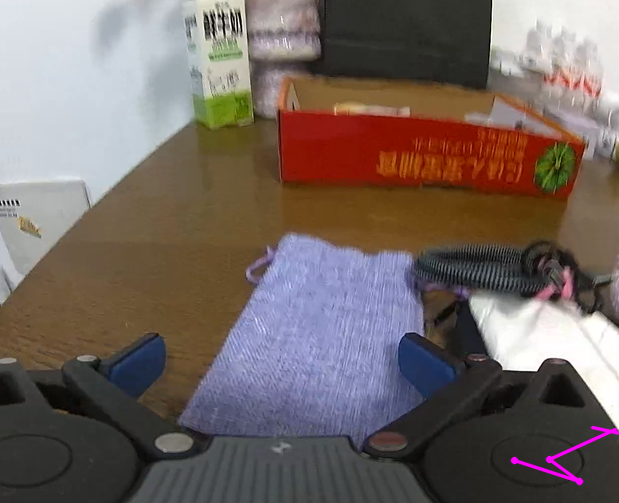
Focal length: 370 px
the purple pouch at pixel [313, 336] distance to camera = 17.2 cm
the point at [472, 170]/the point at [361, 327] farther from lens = The point at [472, 170]
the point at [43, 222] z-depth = 80.8 cm
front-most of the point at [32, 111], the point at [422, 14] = The point at [422, 14]
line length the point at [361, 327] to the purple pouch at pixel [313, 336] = 2.4 cm
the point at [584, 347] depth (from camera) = 12.2 cm
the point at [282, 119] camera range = 29.2 cm
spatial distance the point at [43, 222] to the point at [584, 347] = 109.6 cm
